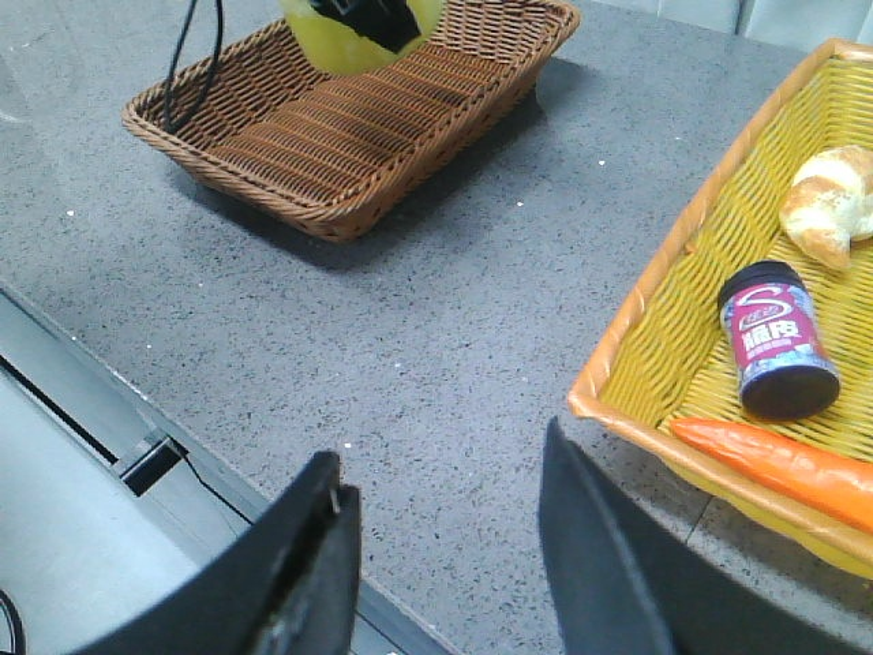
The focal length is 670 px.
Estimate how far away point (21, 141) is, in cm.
63.6
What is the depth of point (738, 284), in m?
0.39
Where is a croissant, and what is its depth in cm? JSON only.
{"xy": [825, 214], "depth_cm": 42.3}
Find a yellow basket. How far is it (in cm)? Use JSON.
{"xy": [659, 367], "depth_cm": 36.7}
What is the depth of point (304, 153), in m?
0.57
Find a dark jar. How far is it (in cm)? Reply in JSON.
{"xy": [789, 381], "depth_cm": 34.2}
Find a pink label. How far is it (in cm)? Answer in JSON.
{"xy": [768, 317], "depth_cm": 36.1}
